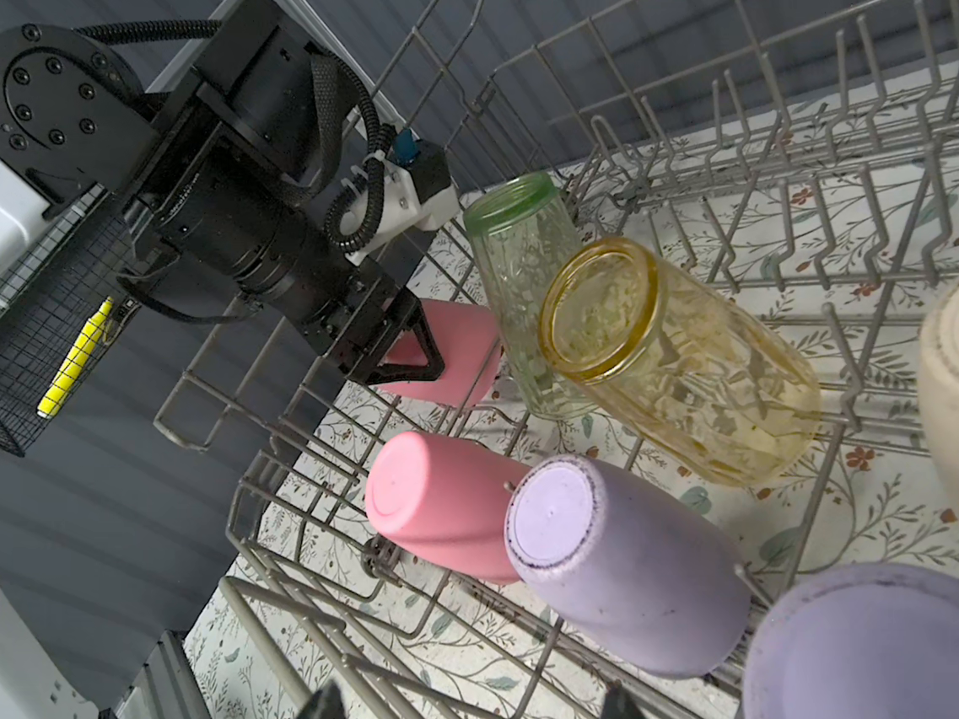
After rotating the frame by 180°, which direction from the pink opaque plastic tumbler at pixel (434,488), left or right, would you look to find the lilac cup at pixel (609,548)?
left
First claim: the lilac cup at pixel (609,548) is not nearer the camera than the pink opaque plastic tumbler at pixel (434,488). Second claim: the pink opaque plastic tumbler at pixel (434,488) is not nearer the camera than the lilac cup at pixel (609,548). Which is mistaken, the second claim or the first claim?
the first claim
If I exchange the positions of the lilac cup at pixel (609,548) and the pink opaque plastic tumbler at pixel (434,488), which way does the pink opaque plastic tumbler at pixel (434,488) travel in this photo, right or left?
right
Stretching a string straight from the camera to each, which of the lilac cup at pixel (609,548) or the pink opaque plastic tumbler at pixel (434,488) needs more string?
the pink opaque plastic tumbler
